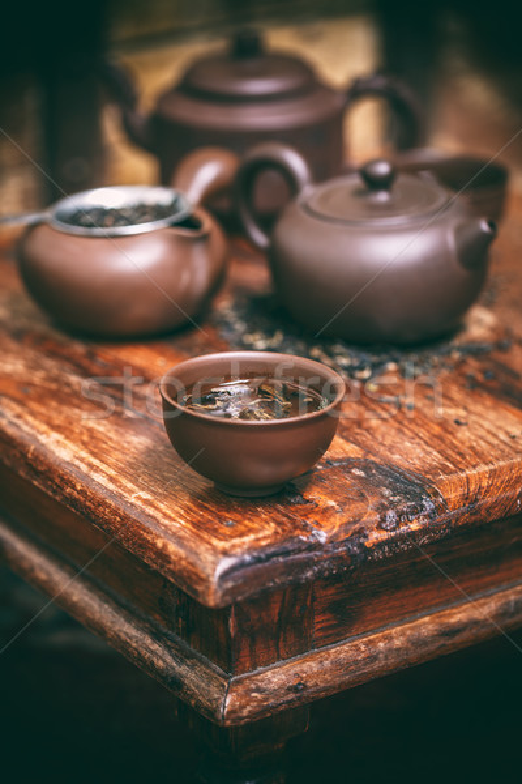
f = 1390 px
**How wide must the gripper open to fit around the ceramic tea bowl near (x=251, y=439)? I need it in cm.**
~6.3 cm.

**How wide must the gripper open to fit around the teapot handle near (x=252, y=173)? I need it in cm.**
~3.0 cm.

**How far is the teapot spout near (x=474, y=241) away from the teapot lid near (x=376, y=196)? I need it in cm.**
~5.0 cm.

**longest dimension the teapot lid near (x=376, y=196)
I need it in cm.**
~6.5 cm.

